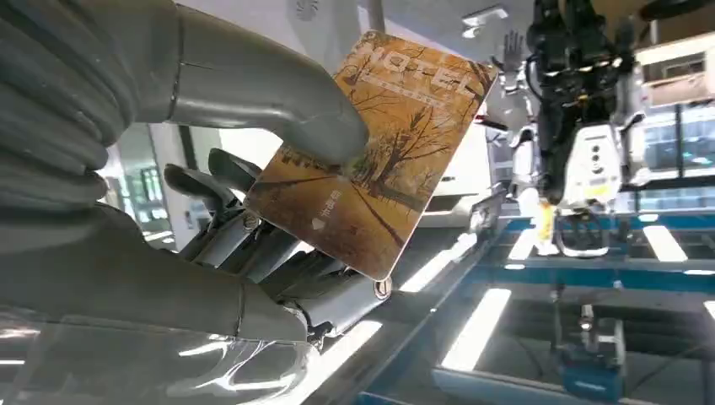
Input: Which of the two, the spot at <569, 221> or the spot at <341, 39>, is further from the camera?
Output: spot at <569, 221>
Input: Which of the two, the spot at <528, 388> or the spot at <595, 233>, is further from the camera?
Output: spot at <528, 388>
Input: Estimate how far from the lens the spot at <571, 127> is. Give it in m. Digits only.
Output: 1.70
